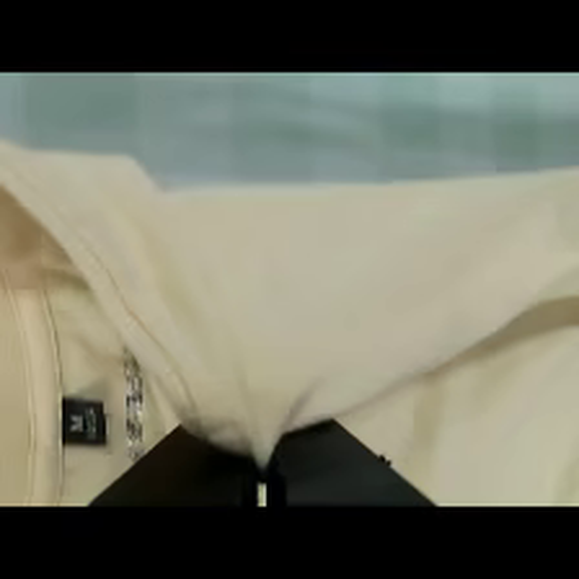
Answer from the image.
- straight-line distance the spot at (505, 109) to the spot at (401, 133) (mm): 78
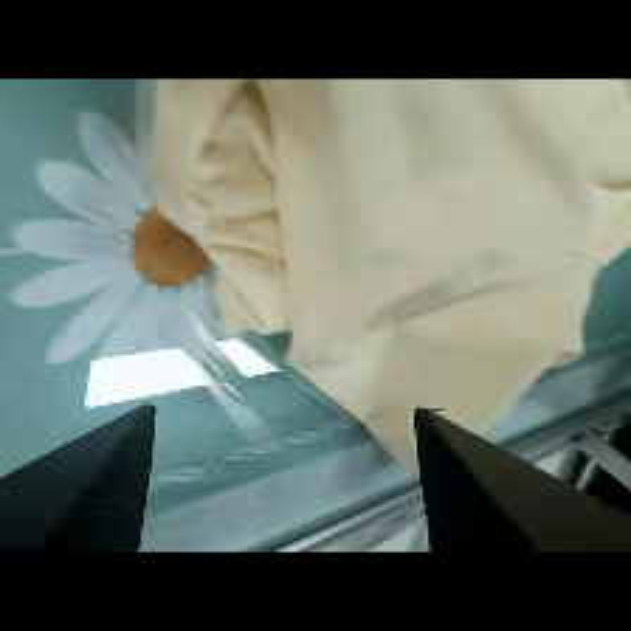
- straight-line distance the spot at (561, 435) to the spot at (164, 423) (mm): 377
